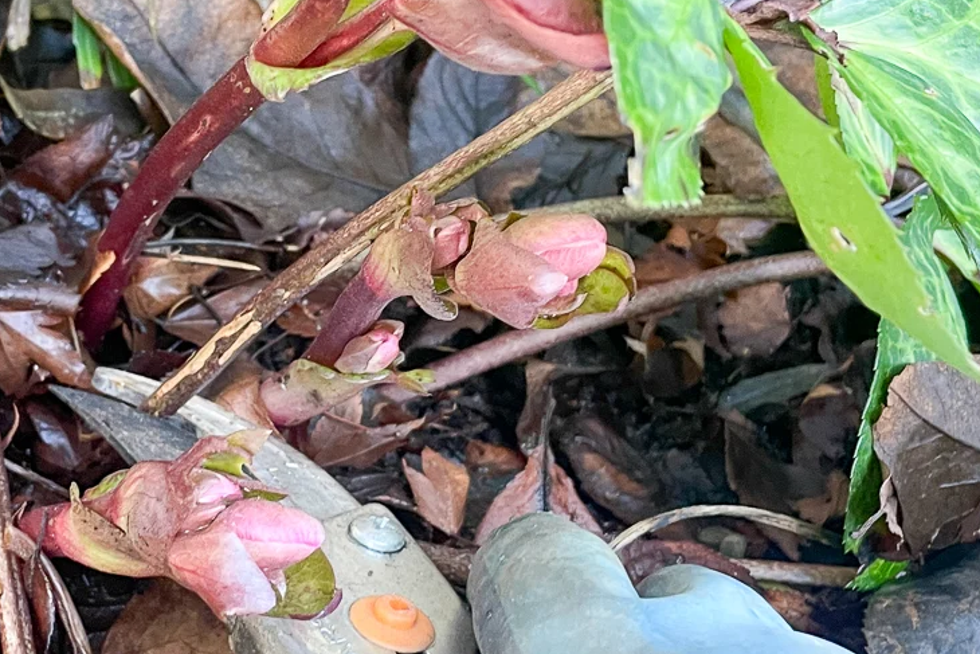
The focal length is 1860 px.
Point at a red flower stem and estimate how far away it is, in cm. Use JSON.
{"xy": [212, 134], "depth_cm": 33.1}
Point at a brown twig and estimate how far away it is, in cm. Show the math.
Pixel: (364, 232)
Endpoints: (149, 396), (610, 74)
Size in pixels = √((610 - 149)² + (396 - 74)²) = 562 px
Real size ≈ 10.0 cm
Distance from the camera = focal length · real size / size in pixels = 1860 · 10.0 / 562 = 33.1 cm
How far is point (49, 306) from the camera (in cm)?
37.1
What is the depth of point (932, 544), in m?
0.38
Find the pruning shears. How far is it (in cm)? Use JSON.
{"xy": [352, 650], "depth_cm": 33.1}
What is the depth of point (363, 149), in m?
0.42
